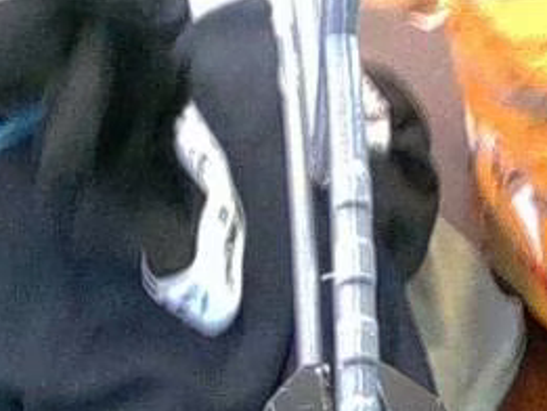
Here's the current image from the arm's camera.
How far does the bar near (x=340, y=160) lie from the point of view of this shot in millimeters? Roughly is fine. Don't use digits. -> One hundred six millimetres.
